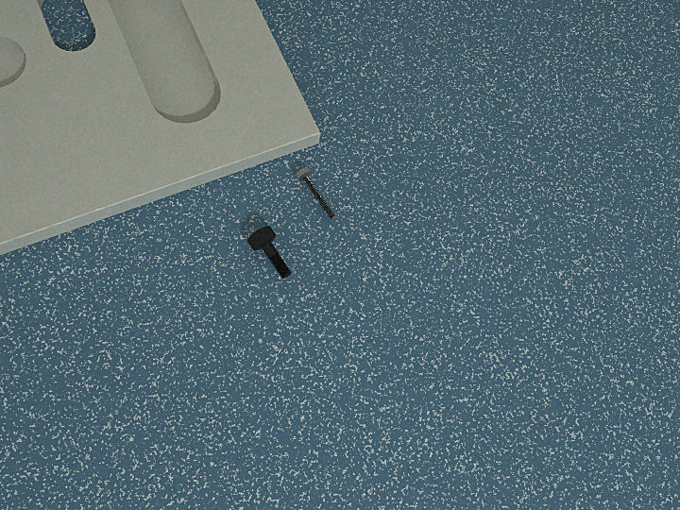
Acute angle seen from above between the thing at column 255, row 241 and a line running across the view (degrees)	55
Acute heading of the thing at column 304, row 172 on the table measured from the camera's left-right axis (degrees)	56
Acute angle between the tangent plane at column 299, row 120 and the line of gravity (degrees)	90
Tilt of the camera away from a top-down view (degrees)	20
